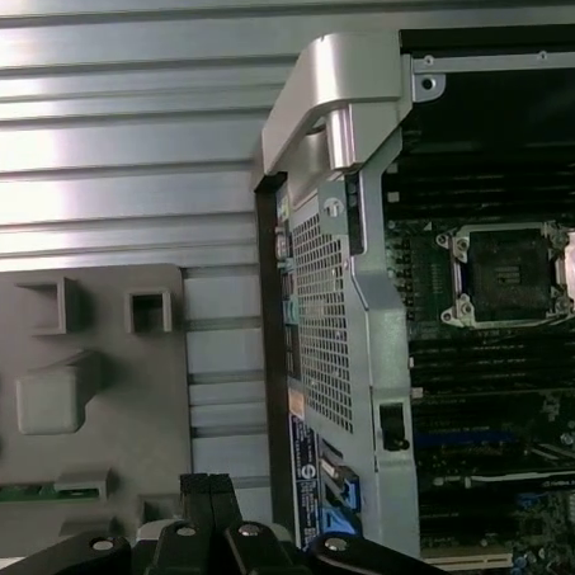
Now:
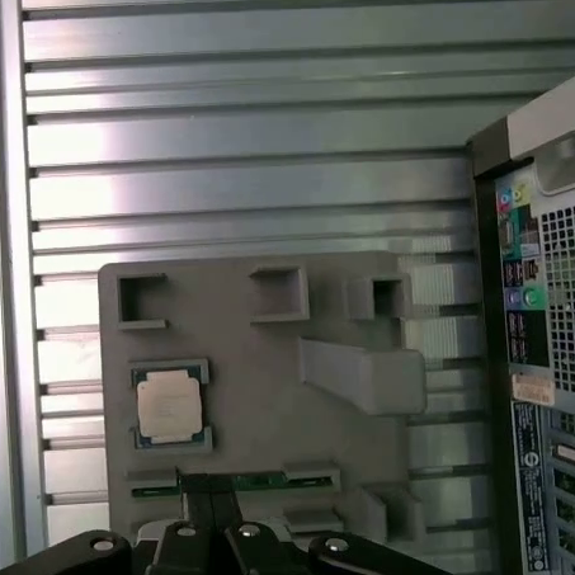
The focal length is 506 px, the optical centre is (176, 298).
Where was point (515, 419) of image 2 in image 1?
[293, 431]
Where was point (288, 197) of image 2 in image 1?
[75, 210]
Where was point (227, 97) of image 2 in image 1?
[17, 112]
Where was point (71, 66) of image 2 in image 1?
out of view
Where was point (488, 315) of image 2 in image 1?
[265, 328]
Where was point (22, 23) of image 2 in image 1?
out of view
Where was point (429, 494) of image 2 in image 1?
hidden
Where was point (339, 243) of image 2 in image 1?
[126, 255]
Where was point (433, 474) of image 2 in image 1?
hidden
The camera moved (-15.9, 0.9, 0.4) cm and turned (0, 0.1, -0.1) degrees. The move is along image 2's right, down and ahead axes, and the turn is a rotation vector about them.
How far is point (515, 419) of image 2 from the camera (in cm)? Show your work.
Same point in image 1: (293, 431)
Lens distortion: small
Corrected for the turn = (293, 431) rotated by (0, -0.1, 0.1) degrees = (292, 431)
Disparity in x = 292 − 515 = -223 px
Pixels from centre = 292 − 176 = 116 px
Depth = (focal length × move right − pixels from centre × move ahead) / disparity = (506 × (-15.9) − 116 × 0.4) / (-223) = (-8045.4 − 46.4) / (-223) = -8091.8 / (-223) = 36.3 cm
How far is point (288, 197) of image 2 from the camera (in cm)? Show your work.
Same point in image 1: (75, 210)
Lens distortion: small
Corrected for the turn = (75, 210) rotated by (0, -0.1, 0.1) degrees = (74, 210)
Disparity in x = 74 − 288 = -214 px
Pixels from centre = 74 − 176 = -102 px
Depth = (focal length × move right − pixels from centre × move ahead) / disparity = (506 × (-15.9) − (-102) × 0.4) / (-214) = (-8045.4 − (-40.8)) / (-214) = -8004.6 / (-214) = 37.4 cm
